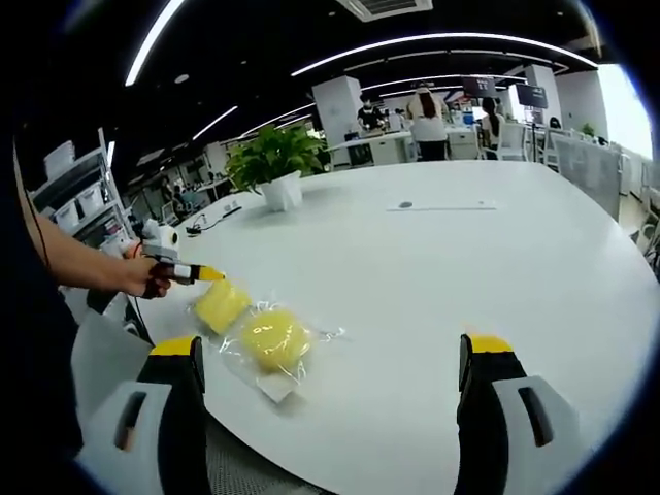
> The surface at <293, 110> is further than the surface at <433, 128> by how much (millimetres)? Just the number.
3197
> Tell me whether the surface at <358, 107> is closer to the camera than the surface at <366, 194>. (yes/no)
No.
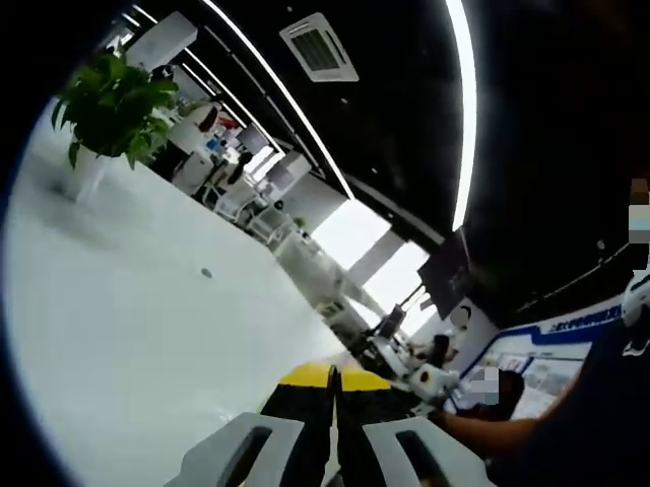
> The surface at <440, 162> is further than the surface at <255, 411> by how much (millimetres)? Just the number.
2167
> Tell me whether the surface at <453, 421> is closer to the camera than the surface at <311, 214>. (yes/no)
Yes.
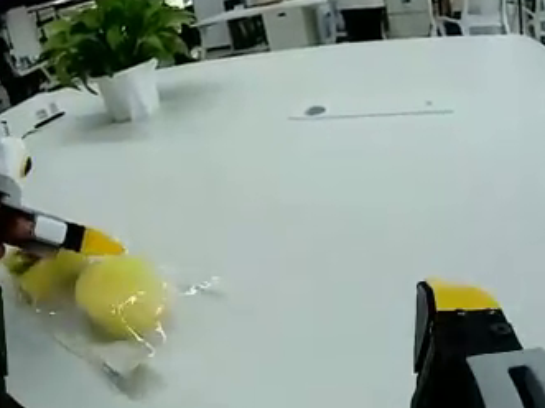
> The surface at <135, 5> is further than the surface at <144, 176> by how much (millimetres)? Just the number.
113
> Tell me whether the surface at <111, 104> is closer to the camera than the surface at <71, 305>. (yes/no)
No.
